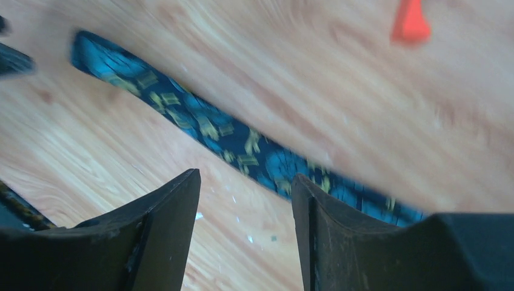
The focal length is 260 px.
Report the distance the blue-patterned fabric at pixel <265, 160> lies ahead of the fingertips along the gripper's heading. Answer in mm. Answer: 72
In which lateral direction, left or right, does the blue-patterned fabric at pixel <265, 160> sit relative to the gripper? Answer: right
